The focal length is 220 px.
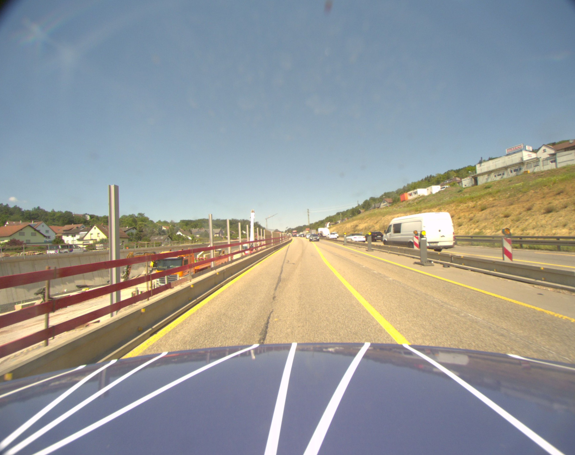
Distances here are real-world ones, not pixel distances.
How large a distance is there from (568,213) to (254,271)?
972 inches

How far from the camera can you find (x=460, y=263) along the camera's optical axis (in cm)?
795

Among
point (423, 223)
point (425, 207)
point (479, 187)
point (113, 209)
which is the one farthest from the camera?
point (479, 187)

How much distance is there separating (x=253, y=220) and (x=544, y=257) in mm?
63625

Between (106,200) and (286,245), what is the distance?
2127 centimetres

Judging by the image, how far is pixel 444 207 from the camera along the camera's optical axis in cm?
3503

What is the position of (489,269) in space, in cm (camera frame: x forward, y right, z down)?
(673, 658, 138)

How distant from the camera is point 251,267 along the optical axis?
1039cm

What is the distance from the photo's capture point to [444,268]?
8328mm

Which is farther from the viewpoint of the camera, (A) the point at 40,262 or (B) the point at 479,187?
(B) the point at 479,187

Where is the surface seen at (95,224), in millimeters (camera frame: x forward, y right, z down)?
(74812, -64060, -882)

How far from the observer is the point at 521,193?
76.4 ft

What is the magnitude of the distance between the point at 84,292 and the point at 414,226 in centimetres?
3644

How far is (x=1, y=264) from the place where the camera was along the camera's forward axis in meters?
21.8

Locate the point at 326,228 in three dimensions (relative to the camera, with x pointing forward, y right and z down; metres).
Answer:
(77.81, 14.34, 0.30)

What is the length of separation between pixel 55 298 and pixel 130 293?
27.3 meters

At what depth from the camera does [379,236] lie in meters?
30.3

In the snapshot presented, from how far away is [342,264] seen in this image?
35.1 ft

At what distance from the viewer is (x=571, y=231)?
47.5 feet

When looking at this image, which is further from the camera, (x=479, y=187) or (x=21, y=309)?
(x=479, y=187)

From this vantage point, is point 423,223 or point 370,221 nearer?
point 423,223

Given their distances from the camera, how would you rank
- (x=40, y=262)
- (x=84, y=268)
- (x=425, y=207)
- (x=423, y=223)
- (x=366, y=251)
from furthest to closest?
(x=425, y=207) > (x=84, y=268) > (x=40, y=262) > (x=366, y=251) > (x=423, y=223)

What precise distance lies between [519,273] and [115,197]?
44.7 feet
